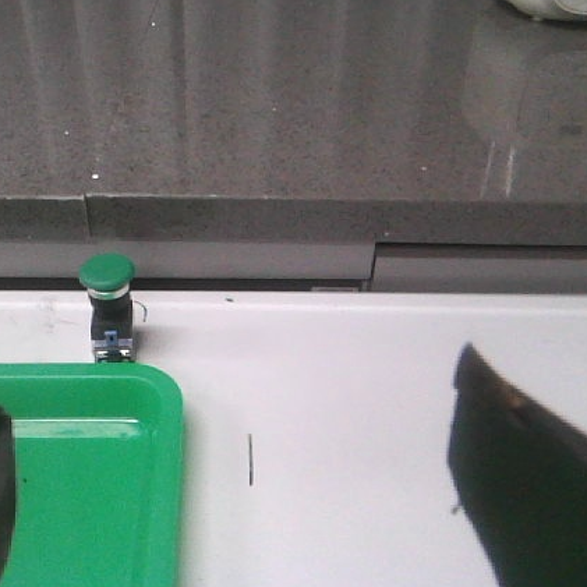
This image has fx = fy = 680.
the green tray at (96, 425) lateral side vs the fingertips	left
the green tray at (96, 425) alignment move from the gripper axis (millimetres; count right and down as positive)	(-80, 201)
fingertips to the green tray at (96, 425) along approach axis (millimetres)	280
